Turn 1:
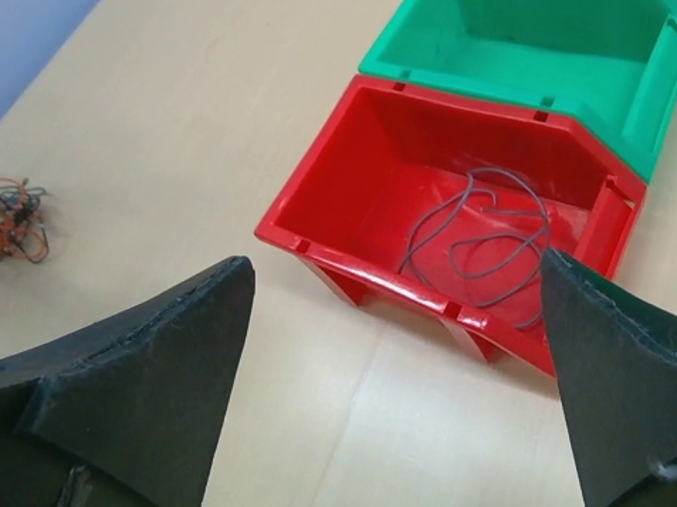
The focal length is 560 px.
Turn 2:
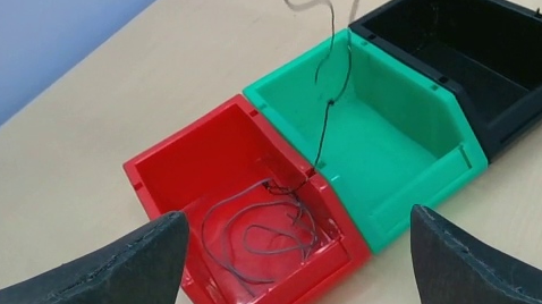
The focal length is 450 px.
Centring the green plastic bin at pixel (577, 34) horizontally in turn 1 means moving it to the left.
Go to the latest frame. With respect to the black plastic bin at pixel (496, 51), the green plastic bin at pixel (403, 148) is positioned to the left in the frame.
